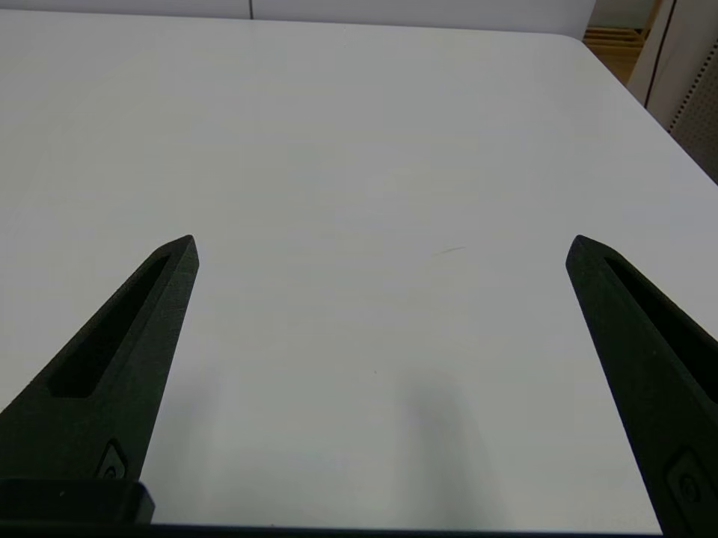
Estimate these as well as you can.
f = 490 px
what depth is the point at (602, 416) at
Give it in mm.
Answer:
229 millimetres, roughly.
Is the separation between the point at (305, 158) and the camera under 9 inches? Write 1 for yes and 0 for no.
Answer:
0
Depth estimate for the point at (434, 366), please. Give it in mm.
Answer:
About 236 millimetres from the camera.
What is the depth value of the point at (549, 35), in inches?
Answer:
Around 22.7 inches.
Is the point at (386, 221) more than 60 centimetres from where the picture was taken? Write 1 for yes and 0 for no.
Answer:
0
